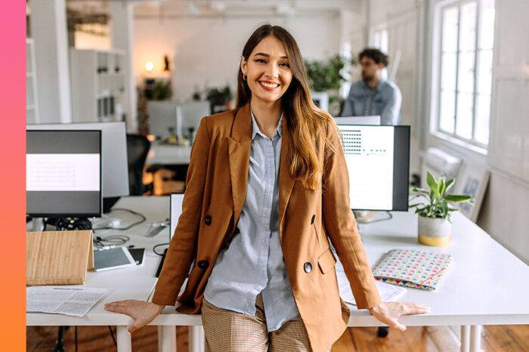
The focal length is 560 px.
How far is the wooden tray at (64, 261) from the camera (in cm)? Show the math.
Edges: (25, 259), (93, 259)
Physical span ≈ 22.1 cm
Span in the image = 93 − 25 = 68 px
Distance from the camera = focal length × physical span ÷ span in the image = 560 × 22.1 ÷ 68 = 182.0 cm
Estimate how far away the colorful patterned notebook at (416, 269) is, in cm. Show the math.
Edges: (375, 262), (445, 273)
Physical span ≈ 23.9 cm
Span in the image = √((445 − 375)² + (273 − 262)²) = 71 px
Distance from the camera = focal length × physical span ÷ span in the image = 560 × 23.9 ÷ 71 = 188.5 cm
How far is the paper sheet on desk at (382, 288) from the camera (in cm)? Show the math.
Edges: (335, 272), (406, 292)
Physical span ≈ 22.7 cm
Span in the image = √((406 − 335)² + (292 − 272)²) = 74 px
Distance from the camera = focal length × physical span ÷ span in the image = 560 × 22.7 ÷ 74 = 171.8 cm
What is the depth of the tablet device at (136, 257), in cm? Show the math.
Edges: (137, 248), (137, 265)
Physical span ≈ 6.5 cm
Span in the image = 265 − 248 = 17 px
Distance from the camera = focal length × physical span ÷ span in the image = 560 × 6.5 ÷ 17 = 214.1 cm
